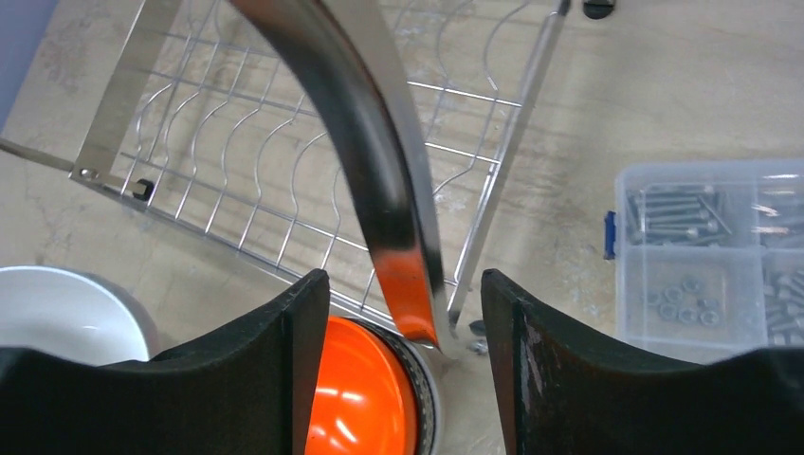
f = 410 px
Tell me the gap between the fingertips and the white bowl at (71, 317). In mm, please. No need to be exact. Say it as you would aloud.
Two hundred seven millimetres
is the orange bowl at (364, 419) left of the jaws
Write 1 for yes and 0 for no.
1
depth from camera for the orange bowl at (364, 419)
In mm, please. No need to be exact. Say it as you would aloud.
Two hundred twenty-two millimetres
